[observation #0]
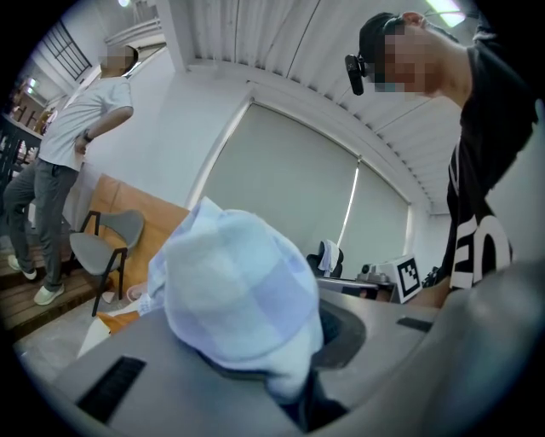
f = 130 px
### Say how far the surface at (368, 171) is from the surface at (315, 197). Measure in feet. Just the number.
3.5

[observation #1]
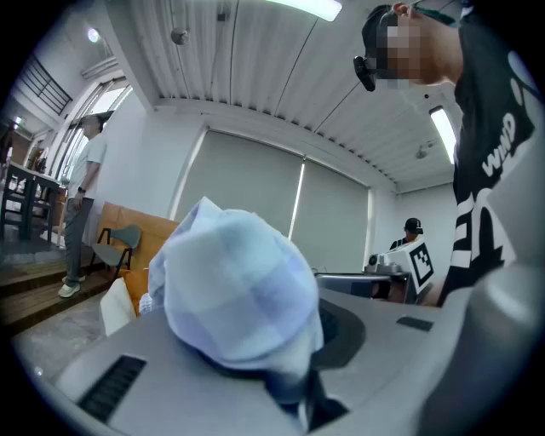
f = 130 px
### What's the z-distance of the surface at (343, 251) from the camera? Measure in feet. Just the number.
6.9

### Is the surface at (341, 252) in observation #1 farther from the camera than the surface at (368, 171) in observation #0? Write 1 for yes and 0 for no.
1

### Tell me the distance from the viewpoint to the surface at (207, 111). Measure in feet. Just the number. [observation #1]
4.9

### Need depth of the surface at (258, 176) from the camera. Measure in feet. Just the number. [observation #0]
4.2

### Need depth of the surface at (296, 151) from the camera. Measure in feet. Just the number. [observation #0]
4.5

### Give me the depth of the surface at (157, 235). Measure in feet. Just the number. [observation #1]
4.1

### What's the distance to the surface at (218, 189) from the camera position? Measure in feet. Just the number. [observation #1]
5.5

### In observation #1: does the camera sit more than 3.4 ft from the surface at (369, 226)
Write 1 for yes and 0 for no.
1

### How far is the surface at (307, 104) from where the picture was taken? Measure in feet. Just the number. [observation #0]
4.0

